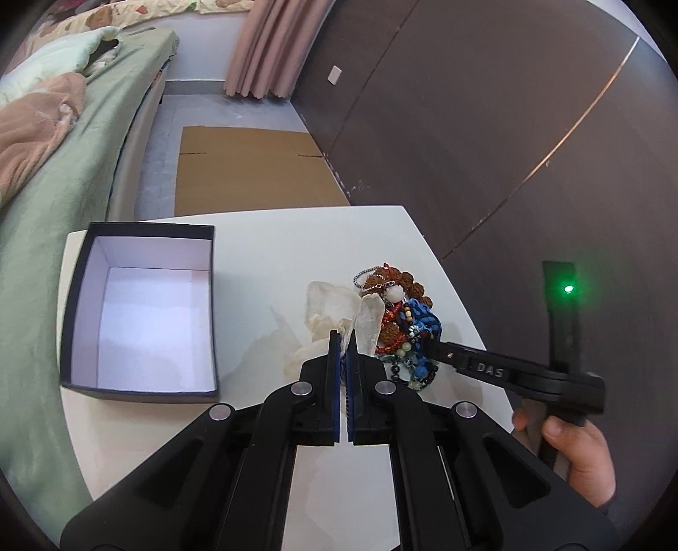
How far away does the dark wall panel at (509, 127) sit from the point where this was shot? Report lengths in inches.
19.2in, roughly.
So how much further back is the spot at (232, 196) than the spot at (302, 478), then? Report lengths in inches.
Roughly 27.6in farther from the camera.
Tell me whether the sheer white pouch at (339, 310) is closer to the camera than the spot at (315, 174). Write 1 for yes and 0 for no.
1
